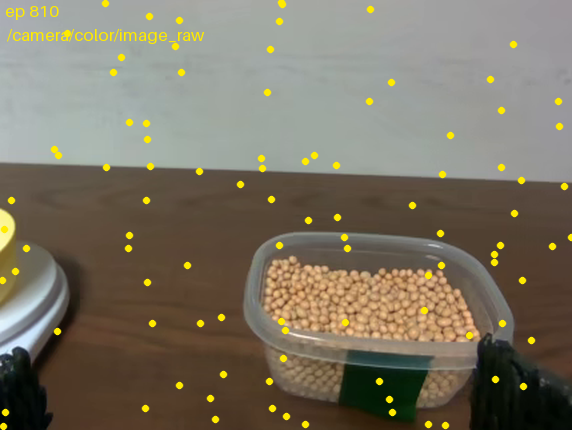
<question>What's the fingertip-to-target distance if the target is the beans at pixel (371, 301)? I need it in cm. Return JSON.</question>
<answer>{"estimate_cm": 21.4}</answer>
